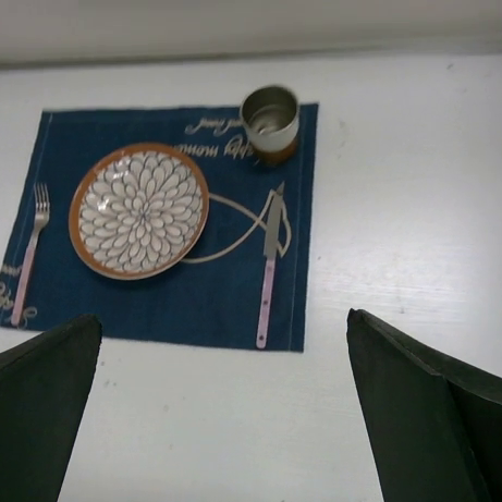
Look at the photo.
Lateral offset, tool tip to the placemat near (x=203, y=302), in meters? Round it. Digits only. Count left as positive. +0.04
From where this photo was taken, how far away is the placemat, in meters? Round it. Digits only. 0.58
